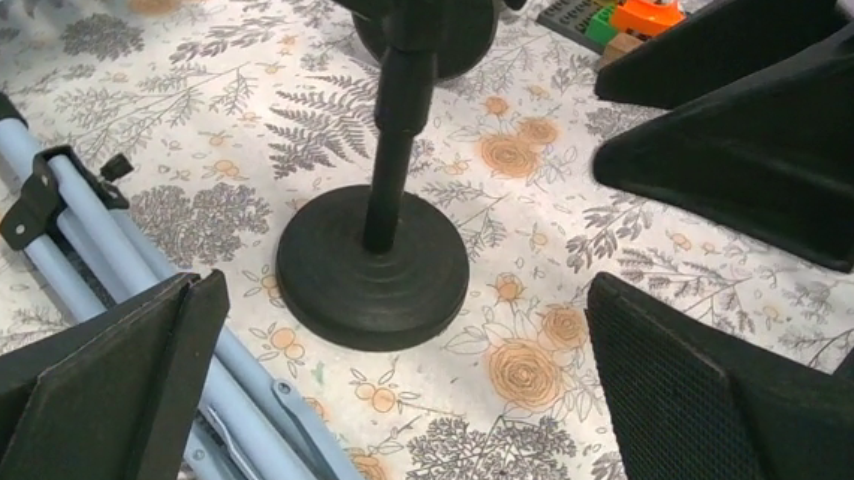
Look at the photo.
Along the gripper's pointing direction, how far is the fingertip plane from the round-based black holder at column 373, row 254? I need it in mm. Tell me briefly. Approximately 122 mm.
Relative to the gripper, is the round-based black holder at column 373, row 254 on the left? yes
